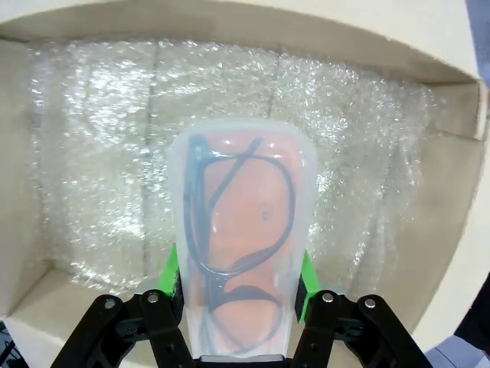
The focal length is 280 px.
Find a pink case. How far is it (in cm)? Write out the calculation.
Location: (237, 215)
Opposite edges: (177, 238), (305, 238)
Size in the image = 305 - 177 = 128 px
Real size ≈ 5.5 cm
Distance from the camera = focal length × real size / size in the image = 280 × 5.5 / 128 = 12.0 cm
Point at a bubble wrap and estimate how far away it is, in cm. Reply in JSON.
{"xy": [92, 154], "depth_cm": 21.9}
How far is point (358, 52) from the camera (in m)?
0.159
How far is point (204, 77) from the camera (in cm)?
20.3
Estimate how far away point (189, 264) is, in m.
0.115
